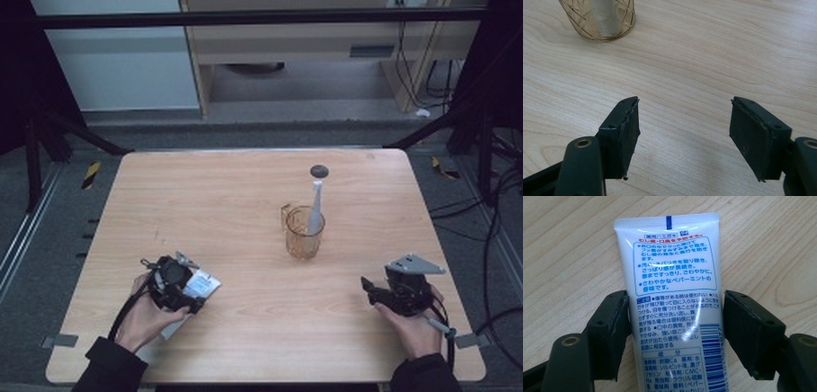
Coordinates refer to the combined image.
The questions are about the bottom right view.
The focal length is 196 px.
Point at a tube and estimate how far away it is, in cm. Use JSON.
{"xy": [673, 311], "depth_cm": 8.4}
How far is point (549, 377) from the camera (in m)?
0.052
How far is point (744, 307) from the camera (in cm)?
7.8
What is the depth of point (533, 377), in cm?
6.1
